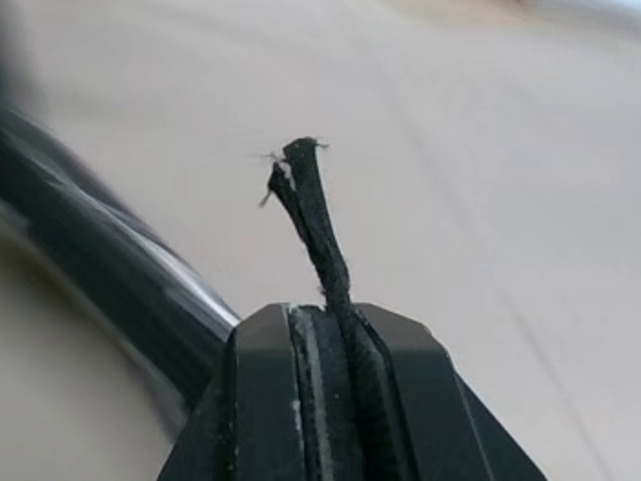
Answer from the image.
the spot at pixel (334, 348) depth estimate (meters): 0.078
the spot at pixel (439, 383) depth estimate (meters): 0.073
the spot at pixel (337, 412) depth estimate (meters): 0.069
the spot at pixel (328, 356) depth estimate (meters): 0.076
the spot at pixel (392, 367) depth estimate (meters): 0.072
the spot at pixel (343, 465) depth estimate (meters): 0.064
